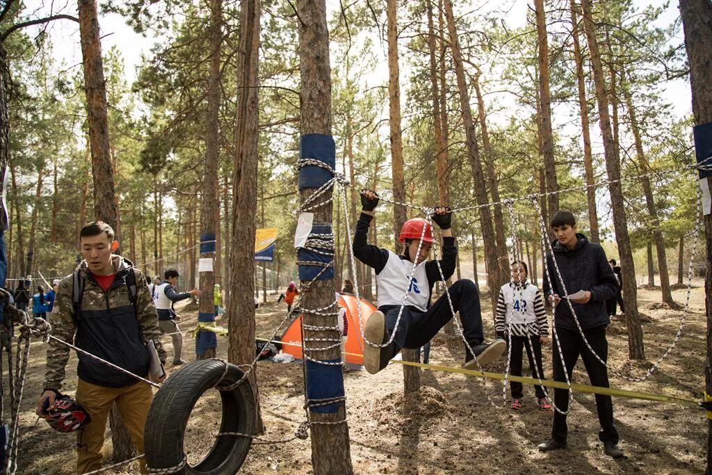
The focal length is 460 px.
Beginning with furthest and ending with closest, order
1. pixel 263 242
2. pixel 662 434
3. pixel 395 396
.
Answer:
pixel 263 242, pixel 395 396, pixel 662 434

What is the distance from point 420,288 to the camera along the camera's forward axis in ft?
13.1

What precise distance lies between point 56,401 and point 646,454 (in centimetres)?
495

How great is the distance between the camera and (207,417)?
6.12 m

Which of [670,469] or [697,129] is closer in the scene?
[697,129]

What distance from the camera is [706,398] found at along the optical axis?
329 cm

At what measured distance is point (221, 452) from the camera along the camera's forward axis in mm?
3041

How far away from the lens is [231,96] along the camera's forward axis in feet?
37.4

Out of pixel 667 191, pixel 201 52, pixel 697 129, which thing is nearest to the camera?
pixel 697 129

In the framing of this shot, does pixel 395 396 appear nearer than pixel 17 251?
Yes

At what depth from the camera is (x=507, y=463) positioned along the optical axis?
14.5 feet

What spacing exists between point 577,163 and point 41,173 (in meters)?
22.9

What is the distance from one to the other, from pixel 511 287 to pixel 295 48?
7.12 metres

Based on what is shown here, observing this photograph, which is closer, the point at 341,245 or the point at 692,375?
the point at 692,375

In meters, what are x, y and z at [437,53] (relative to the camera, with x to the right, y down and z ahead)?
(2.19, -4.93, 12.38)

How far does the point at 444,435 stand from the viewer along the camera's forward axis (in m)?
5.32

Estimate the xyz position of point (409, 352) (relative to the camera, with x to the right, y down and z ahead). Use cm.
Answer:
(71, 153, 616)

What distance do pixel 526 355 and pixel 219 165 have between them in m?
10.3

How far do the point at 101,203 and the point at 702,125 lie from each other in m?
5.31

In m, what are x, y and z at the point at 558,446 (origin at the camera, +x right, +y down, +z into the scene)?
(1.99, 2.06, 4.55)

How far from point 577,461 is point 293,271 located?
1749 inches

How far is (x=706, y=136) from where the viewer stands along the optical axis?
3.29 metres

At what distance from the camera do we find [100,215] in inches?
185
